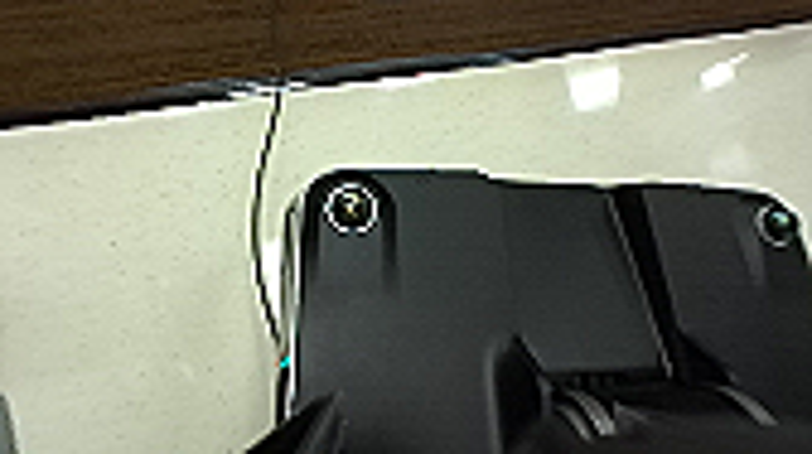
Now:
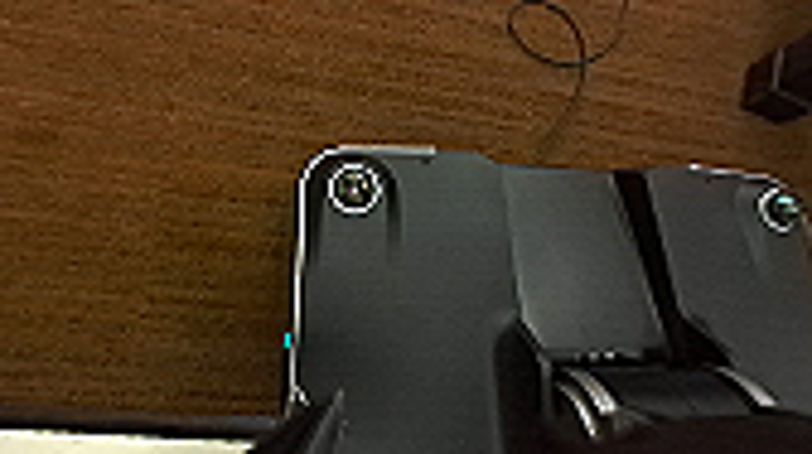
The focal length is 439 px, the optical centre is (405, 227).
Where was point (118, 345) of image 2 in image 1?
out of view
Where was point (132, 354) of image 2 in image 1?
out of view
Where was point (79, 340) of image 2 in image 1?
out of view
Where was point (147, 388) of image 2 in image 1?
out of view
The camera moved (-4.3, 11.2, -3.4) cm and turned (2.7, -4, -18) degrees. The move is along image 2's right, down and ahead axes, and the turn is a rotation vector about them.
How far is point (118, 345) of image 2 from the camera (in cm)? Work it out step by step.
In image 1: out of view, so can't triangulate
Estimated depth ~ 61.9 cm
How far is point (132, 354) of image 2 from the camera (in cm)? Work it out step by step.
In image 1: out of view, so can't triangulate
Estimated depth ~ 62.2 cm
